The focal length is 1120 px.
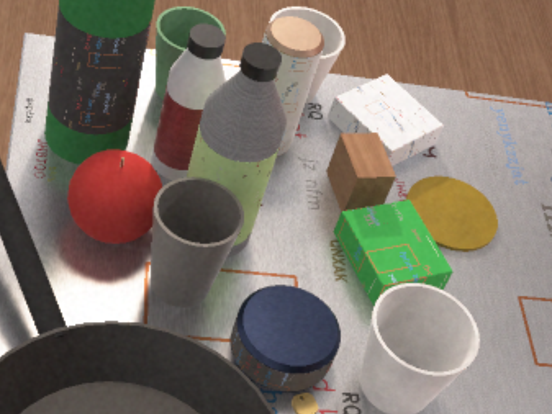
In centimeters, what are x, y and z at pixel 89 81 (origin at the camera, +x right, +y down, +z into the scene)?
(-15.4, -10.4, 92.6)

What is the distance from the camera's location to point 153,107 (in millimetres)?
1069

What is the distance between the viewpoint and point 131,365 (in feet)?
2.802

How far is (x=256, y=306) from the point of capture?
89.4cm

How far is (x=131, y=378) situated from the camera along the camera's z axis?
857mm

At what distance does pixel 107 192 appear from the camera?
89.7 centimetres

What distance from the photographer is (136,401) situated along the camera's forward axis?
84.9cm

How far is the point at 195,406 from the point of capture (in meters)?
0.855

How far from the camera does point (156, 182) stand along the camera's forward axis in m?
0.923

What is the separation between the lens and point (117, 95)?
945 mm
